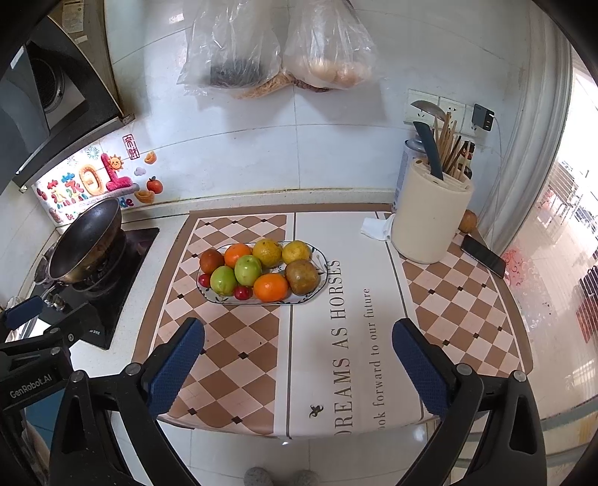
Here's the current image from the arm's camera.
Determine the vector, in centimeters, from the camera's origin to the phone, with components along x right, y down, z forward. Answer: (47.4, -1.8, 49.6)
